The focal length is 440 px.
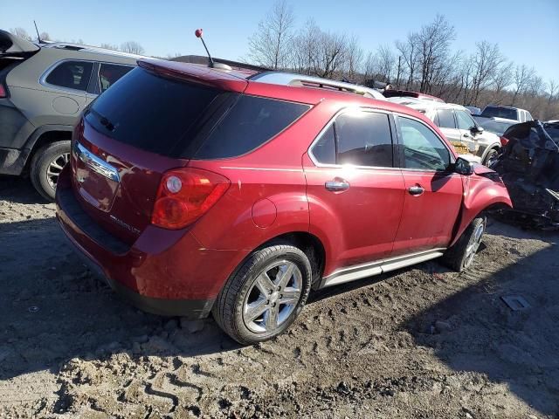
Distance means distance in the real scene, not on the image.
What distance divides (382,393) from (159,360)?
4.79 ft

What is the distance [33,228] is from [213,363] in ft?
9.02

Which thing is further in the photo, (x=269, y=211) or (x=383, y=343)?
(x=383, y=343)

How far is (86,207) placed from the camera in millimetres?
2979

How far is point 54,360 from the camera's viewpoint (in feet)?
8.78

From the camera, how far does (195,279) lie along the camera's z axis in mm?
2600

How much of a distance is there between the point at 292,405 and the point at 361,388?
0.53 m

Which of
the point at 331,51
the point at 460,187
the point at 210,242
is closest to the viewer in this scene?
the point at 210,242

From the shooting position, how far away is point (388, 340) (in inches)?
136

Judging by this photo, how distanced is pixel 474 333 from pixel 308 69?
28.0 metres

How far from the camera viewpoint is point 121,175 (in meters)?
2.63

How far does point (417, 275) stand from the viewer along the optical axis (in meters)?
4.74

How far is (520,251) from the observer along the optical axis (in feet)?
19.6

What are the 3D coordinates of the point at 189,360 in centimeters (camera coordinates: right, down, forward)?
(-59, 99, 286)

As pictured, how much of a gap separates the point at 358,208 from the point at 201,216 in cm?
130

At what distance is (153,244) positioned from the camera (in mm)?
2488

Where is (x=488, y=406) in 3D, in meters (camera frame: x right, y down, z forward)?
(1.36, 1.28, 2.84)

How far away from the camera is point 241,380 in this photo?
108 inches

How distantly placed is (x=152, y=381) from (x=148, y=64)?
2183mm

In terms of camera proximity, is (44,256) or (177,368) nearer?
(177,368)

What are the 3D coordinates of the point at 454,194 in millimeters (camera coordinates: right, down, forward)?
(1713, -149, 4254)

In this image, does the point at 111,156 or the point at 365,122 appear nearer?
the point at 111,156

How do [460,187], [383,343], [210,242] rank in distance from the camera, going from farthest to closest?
1. [460,187]
2. [383,343]
3. [210,242]
